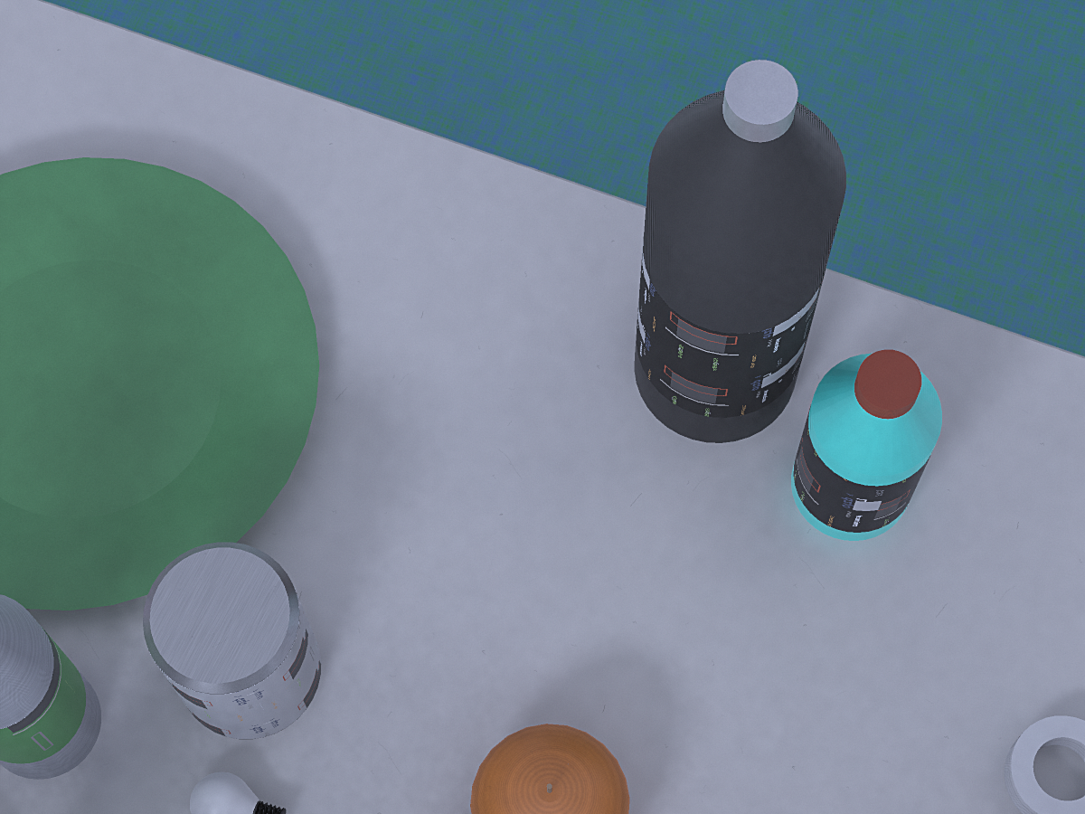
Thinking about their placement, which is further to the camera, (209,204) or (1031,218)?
(1031,218)

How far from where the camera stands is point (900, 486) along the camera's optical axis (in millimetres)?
1114

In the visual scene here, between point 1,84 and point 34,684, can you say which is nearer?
point 34,684

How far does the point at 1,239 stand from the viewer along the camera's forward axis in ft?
4.08

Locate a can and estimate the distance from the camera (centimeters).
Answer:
(232,639), 106.3 centimeters

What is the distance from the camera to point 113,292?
4.071ft

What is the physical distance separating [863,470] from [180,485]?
14.28 inches

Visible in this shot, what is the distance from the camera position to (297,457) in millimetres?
1190

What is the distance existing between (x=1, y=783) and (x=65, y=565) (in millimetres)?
115

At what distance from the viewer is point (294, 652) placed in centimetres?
107.6

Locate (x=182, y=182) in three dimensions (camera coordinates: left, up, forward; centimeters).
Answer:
(19.8, 12.3, 124.6)

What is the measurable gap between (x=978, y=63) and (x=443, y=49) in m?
0.47

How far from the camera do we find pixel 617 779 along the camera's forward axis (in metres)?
1.09

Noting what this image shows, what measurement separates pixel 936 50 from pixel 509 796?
1.12 metres

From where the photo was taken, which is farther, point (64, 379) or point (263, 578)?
point (64, 379)

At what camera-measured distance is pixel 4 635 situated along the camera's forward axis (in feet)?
3.30

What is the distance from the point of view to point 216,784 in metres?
1.12

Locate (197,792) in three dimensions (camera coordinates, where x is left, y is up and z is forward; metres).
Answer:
(0.171, -0.191, 1.123)
